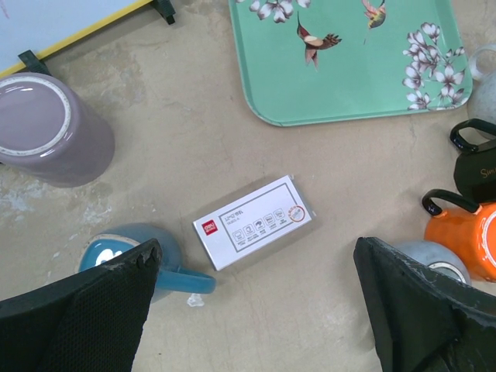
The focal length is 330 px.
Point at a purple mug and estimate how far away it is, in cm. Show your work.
Pixel: (36, 128)
Edge pixels: (27, 173), (55, 79)
Apparent size = √((55 − 27)² + (173 − 79)²) = 98 px
Physical size ≈ 8.4 cm
Distance from the camera = focal length × physical size / apparent size = 330 × 8.4 / 98 = 28.3 cm
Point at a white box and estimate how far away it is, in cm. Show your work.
Pixel: (256, 220)
Edge pixels: (204, 247), (300, 196)
Apparent size = √((300 − 204)² + (247 − 196)²) = 109 px
Physical size ≈ 11.1 cm
Distance from the camera = focal length × physical size / apparent size = 330 × 11.1 / 109 = 33.6 cm
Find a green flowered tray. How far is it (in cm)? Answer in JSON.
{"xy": [344, 60], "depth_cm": 43.0}
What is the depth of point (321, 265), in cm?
38.1
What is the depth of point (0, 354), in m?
0.06
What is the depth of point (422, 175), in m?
0.42
